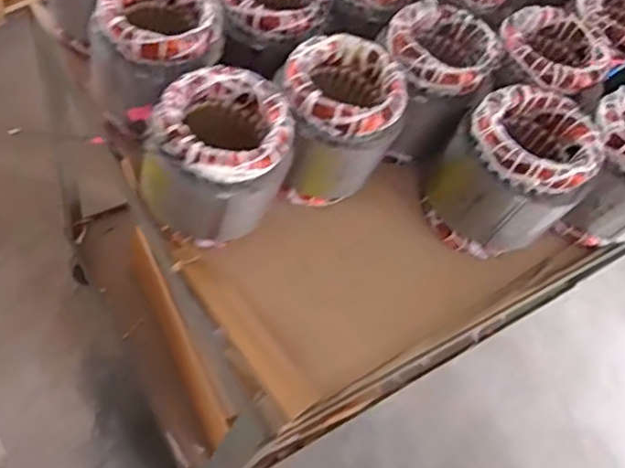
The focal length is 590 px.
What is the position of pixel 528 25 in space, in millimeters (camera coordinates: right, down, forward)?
(274, -274, 833)

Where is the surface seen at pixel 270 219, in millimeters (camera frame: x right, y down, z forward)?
(-54, -17, 722)

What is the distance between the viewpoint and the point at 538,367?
181.4 centimetres

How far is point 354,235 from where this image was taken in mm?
764

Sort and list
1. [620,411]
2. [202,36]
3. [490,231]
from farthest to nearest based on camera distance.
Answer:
[620,411]
[490,231]
[202,36]

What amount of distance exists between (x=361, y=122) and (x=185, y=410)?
2.716ft

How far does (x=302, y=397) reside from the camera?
0.611 m

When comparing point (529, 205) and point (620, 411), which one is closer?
point (529, 205)

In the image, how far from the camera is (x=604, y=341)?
5.825 feet

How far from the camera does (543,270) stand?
0.808m

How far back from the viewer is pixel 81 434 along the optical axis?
1337 millimetres

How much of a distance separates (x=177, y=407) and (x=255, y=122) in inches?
31.82

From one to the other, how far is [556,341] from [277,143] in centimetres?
147.1

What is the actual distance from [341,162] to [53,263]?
110.9 cm

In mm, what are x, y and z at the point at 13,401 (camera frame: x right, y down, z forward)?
(-725, 410, 1333)

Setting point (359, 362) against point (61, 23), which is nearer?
point (359, 362)

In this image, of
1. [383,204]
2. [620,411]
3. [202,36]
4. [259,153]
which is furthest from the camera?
[620,411]

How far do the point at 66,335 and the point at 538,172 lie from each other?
1201 mm

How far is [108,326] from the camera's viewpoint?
1450 millimetres

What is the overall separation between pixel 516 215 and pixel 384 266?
155 mm

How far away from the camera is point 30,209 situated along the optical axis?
151.4 centimetres

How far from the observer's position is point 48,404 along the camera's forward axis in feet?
4.440
